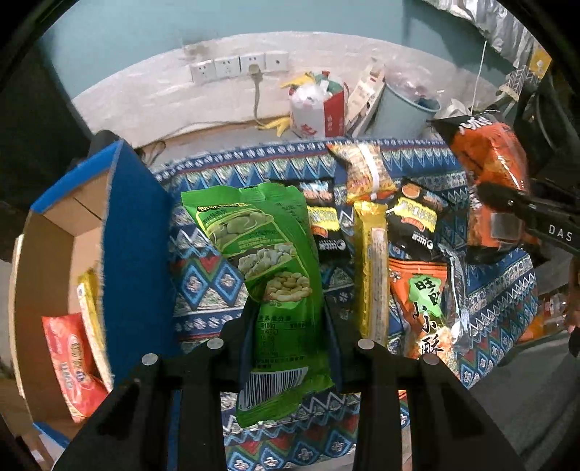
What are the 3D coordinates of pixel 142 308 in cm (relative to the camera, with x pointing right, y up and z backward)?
(-12.0, -5.3, -14.9)

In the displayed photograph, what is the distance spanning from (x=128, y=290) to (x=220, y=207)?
109 millimetres

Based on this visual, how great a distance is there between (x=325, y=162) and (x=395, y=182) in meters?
0.112

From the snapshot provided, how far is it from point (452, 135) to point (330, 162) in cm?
17.5

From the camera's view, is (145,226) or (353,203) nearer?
(145,226)

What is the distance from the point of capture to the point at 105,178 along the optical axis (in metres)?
0.184

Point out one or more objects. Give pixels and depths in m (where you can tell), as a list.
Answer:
- long gold packet (373, 272): 0.217 m
- striped cloth (203, 275): 0.222 m
- striped bag (366, 174): 0.249 m
- red packet (73, 358)
- yellow packet (88, 311)

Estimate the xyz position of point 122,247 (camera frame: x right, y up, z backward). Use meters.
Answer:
(-0.131, -0.003, -0.140)

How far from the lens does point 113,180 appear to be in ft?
0.452

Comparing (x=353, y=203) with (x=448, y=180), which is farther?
(x=448, y=180)

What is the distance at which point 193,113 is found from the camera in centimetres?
70.4

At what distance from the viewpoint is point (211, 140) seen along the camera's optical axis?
2.622 feet

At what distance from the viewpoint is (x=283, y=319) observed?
9.3 centimetres

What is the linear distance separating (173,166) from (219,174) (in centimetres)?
7.6

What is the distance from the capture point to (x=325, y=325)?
97mm

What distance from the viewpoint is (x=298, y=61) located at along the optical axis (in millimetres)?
585

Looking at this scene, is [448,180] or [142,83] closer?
[448,180]

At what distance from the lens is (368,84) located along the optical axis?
0.627 metres
